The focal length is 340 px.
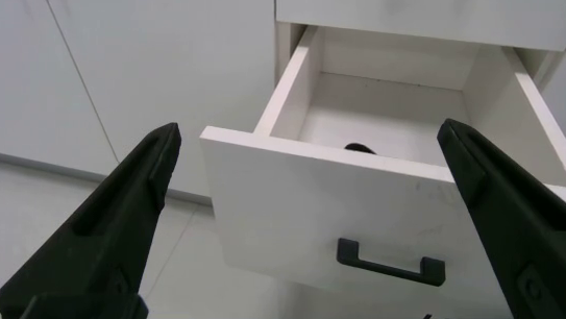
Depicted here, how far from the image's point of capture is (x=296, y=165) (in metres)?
0.275

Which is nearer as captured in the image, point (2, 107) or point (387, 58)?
point (387, 58)

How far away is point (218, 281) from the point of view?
73.9cm

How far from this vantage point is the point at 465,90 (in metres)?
0.650

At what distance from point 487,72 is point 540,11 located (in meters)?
0.161

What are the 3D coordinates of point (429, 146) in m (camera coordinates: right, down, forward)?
(0.240, -0.021, 0.553)

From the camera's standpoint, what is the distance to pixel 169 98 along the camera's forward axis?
0.624 m

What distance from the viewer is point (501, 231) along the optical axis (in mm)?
93

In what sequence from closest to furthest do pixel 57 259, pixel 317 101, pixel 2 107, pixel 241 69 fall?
1. pixel 57 259
2. pixel 241 69
3. pixel 317 101
4. pixel 2 107

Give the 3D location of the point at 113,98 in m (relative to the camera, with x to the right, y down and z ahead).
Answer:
(-0.327, -0.117, 0.658)

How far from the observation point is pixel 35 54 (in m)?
0.639

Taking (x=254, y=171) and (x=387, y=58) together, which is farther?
(x=387, y=58)

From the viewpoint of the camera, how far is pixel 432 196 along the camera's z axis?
10.35 inches

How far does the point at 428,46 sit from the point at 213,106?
41.2cm

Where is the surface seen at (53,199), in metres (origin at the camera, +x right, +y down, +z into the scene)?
(-0.605, 0.106, 0.907)

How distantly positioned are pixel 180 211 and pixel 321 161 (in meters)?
0.671

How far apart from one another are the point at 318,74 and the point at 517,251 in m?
0.606

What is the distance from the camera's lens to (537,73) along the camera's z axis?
1.491 ft

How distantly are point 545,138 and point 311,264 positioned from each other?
0.295m

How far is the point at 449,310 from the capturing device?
367 mm

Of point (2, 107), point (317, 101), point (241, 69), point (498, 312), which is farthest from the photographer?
point (2, 107)

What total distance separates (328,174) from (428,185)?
76 mm
